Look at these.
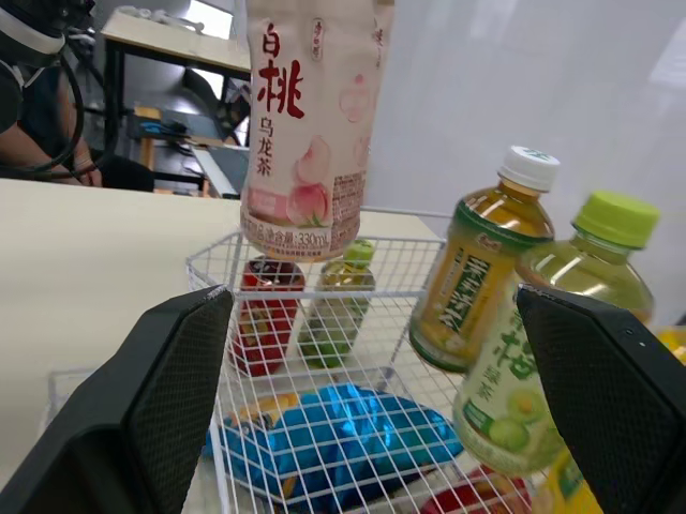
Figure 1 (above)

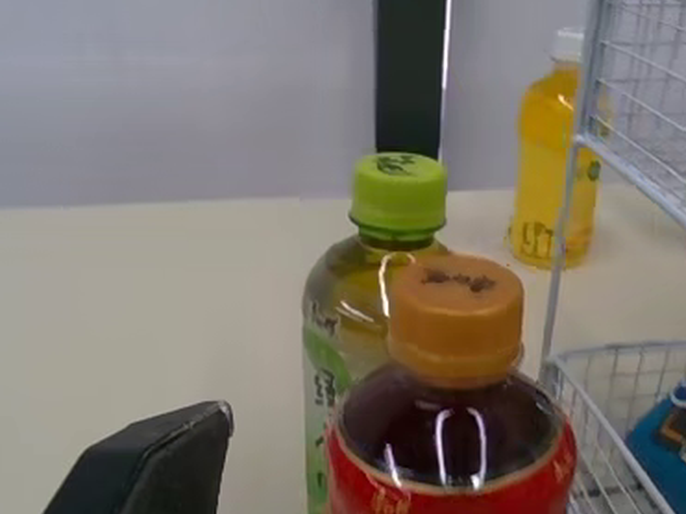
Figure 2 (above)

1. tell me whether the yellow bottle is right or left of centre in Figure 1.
right
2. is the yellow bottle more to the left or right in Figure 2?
right
